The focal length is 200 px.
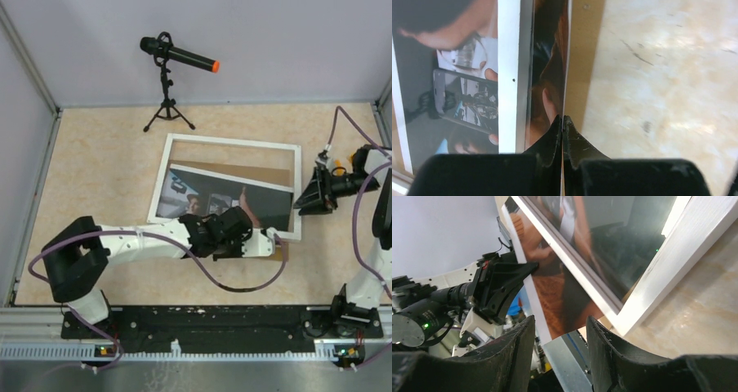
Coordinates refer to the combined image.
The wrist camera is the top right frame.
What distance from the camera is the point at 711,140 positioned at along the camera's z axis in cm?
17.0

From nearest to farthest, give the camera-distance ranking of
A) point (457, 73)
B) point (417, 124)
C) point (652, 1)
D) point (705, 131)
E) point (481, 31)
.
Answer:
point (652, 1), point (705, 131), point (481, 31), point (457, 73), point (417, 124)

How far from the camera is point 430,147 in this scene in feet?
0.952

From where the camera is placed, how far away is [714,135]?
0.550ft

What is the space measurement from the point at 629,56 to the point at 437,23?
7.78 inches

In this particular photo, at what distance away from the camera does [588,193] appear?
32mm

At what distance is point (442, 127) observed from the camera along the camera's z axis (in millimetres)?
264

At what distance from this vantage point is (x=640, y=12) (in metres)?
0.149

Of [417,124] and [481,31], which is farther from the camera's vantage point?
[417,124]

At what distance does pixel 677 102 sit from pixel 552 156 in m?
0.135

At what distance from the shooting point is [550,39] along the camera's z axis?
16.6cm

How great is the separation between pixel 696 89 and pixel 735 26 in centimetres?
5.0

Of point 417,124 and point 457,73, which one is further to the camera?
point 417,124

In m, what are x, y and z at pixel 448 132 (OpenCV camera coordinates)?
(-0.157, 0.046, 0.262)

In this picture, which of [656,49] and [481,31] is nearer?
[656,49]

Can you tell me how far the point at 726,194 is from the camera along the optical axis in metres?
0.185

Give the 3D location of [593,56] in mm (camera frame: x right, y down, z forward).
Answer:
(25, -37, 172)

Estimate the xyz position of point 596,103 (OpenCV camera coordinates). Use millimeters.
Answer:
(30, 5, 188)

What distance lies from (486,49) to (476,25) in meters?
0.024

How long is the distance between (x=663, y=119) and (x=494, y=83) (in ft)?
0.554

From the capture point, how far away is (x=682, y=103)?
16.5cm

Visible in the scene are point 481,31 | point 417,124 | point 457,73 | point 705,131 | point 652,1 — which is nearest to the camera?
point 652,1

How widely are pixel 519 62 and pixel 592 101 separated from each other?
77 mm
